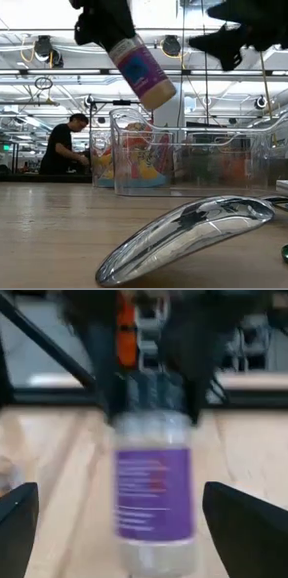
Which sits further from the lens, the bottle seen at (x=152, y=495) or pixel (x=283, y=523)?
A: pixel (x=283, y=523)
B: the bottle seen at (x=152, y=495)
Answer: B
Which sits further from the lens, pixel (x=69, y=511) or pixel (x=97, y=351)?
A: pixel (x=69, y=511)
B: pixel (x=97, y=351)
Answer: A
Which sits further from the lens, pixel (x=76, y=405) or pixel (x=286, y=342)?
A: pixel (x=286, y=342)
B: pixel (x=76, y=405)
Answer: A
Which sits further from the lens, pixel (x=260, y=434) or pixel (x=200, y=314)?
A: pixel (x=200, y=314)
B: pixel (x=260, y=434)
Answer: B
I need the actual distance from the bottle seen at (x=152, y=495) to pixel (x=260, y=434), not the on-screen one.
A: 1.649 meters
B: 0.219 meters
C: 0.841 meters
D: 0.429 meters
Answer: D
